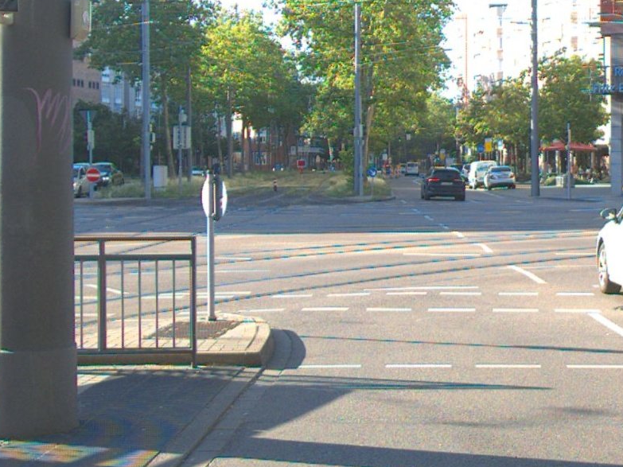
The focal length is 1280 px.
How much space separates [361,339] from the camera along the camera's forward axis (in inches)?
470

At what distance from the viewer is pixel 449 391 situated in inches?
352

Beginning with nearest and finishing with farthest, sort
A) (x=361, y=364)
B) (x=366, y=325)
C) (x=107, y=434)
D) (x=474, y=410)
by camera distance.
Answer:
1. (x=107, y=434)
2. (x=474, y=410)
3. (x=361, y=364)
4. (x=366, y=325)

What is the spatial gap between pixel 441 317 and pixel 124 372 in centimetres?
438

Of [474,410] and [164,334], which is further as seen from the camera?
[164,334]

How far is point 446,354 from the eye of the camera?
10.6 meters

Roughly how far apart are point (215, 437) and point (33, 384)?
106 cm

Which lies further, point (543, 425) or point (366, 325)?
point (366, 325)

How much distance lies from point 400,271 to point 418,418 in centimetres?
1144

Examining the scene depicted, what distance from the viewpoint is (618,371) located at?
9.63m

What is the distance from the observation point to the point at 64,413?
7.73m

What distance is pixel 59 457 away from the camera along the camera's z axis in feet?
23.6

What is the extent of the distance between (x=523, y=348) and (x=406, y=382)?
6.28 ft

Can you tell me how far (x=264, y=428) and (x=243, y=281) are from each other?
1080 cm

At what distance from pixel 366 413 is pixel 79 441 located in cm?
178

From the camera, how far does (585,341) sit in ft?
37.0

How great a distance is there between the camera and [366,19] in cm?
7257

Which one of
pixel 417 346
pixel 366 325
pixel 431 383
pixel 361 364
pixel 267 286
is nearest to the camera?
pixel 431 383

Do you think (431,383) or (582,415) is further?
(431,383)

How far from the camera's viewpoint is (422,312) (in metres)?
13.8

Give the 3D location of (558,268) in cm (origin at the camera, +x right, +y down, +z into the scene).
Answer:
(376, 52, 1941)

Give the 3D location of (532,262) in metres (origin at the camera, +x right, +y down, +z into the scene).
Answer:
(3.59, 0.47, 20.80)

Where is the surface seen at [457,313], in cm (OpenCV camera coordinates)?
(154, 82, 1355)
